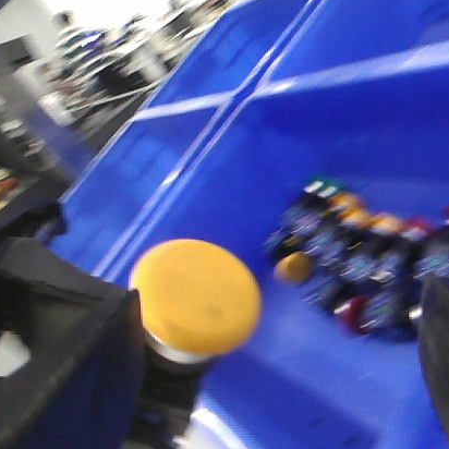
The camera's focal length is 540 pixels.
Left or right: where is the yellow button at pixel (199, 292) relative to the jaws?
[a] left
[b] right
a
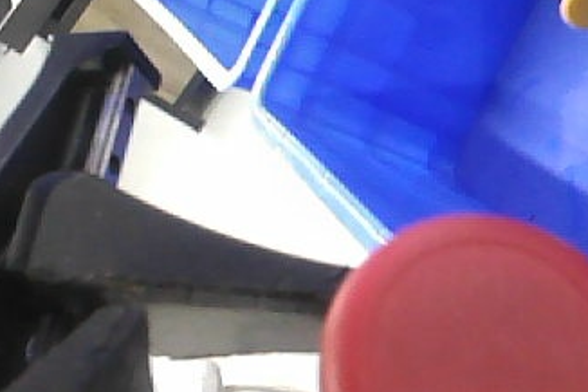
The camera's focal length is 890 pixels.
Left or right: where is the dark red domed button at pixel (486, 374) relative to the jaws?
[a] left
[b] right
b
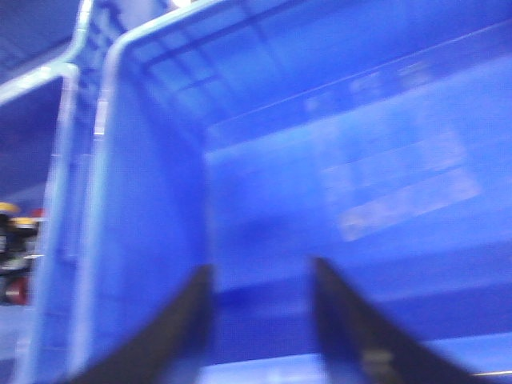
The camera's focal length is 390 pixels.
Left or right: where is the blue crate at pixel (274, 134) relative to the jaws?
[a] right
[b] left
a
